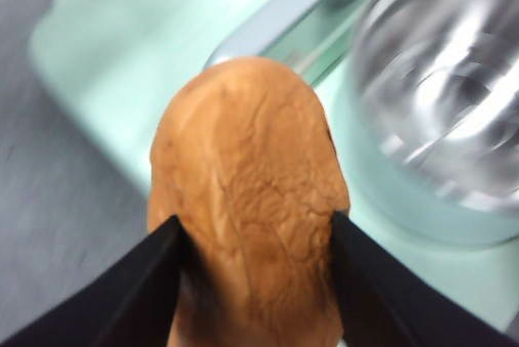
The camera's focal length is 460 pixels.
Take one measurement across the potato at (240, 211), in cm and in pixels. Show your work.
True span ~ 4.9 cm
Edges: (148, 211), (334, 211)
Apparent span = 334 - 148 = 186 px
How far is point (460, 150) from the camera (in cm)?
25.7
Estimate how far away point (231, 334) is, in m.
0.103
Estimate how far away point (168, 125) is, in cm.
11.8
